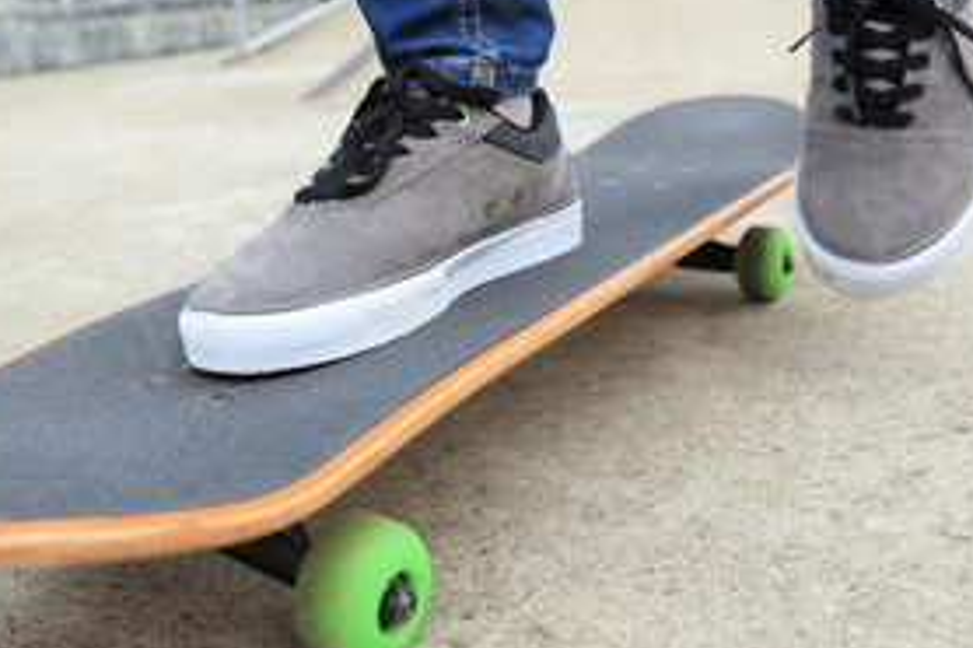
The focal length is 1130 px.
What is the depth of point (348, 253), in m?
0.600
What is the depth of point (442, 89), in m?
0.673
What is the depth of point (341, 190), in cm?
63.7
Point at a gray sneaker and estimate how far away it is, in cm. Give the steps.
Location: (393, 229)
Edge pixels: (190, 359), (554, 124)
Size in pixels = √((554 − 190)² + (359 − 124)²) = 433 px
Actual size ≈ 24.5 cm
Distance = focal length × actual size / size in pixels = 1130 × 24.5 / 433 = 63.9 cm
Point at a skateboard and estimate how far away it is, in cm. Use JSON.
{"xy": [201, 436], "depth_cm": 51.1}
